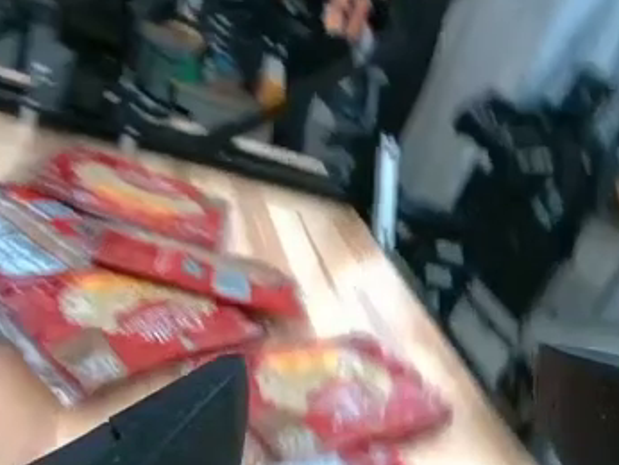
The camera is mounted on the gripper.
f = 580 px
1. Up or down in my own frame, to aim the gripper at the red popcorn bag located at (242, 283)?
down
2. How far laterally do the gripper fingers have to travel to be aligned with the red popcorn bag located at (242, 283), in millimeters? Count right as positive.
-88
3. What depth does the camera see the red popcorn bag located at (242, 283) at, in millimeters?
475
